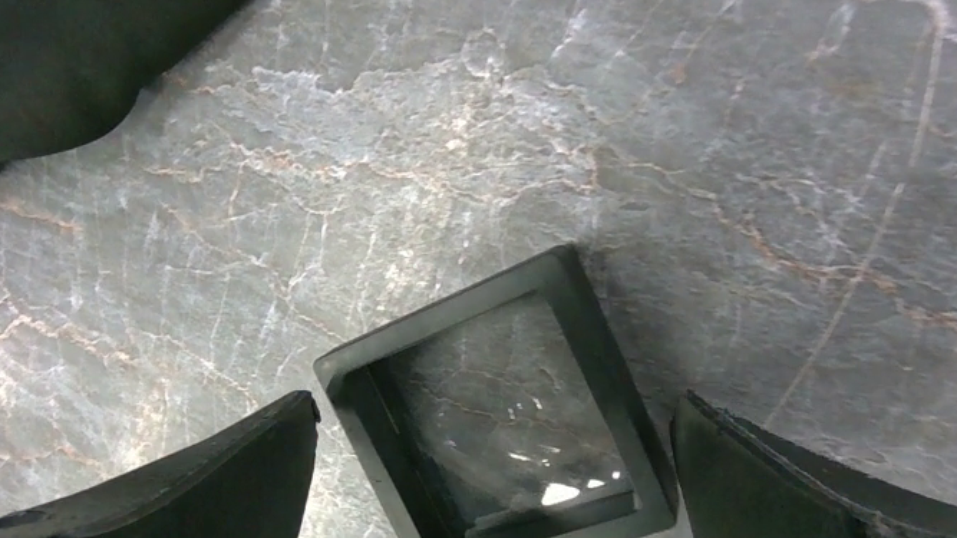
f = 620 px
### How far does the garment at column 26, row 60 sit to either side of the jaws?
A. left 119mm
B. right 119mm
A

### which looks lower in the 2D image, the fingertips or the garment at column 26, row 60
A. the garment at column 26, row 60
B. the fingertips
B

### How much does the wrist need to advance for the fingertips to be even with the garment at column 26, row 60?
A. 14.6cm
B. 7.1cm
B

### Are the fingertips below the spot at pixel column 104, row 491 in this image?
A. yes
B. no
B

